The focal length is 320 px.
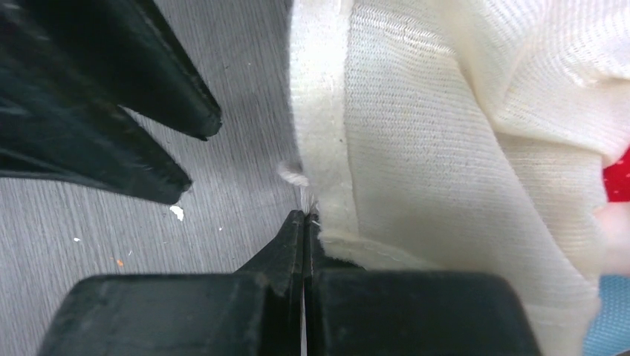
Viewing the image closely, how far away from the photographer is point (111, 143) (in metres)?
0.068

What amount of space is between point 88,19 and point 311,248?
8.1 centimetres

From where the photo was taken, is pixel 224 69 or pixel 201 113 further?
pixel 224 69

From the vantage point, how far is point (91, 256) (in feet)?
0.623

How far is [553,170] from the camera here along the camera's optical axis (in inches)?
2.45

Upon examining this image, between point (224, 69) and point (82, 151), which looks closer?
point (82, 151)

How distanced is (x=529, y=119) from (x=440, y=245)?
0.029 metres

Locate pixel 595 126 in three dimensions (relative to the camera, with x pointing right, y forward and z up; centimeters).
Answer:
(5.4, 6.0, 1.0)

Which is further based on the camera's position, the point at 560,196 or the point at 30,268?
the point at 30,268

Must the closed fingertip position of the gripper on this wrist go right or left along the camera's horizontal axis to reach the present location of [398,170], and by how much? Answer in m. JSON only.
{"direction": "right", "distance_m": 0.019}

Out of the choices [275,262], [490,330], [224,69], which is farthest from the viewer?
[224,69]

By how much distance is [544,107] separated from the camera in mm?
59

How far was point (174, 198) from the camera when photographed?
0.087m

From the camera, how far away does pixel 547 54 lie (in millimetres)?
57

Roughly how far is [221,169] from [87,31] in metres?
0.115

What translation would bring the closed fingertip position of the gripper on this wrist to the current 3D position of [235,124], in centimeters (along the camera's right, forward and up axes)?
(-4.2, 4.0, 5.2)

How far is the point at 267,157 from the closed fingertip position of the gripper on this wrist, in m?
0.056

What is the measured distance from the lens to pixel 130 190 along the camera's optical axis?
0.083 m

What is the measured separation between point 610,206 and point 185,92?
101mm

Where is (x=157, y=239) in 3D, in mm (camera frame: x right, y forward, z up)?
(-91, 189, -34)

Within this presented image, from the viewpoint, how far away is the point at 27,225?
0.624 ft

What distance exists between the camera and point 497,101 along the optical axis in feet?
0.198

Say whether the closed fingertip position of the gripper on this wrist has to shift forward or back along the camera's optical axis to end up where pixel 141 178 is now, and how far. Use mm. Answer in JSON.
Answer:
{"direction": "back", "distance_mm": 71}

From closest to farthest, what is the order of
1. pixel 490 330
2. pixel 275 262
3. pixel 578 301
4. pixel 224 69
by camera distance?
1. pixel 490 330
2. pixel 578 301
3. pixel 275 262
4. pixel 224 69

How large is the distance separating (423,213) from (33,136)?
8.4 cm

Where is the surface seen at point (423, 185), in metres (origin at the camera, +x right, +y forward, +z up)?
(0.021, 0.058, -0.001)

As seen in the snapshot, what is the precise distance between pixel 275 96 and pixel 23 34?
0.141 meters
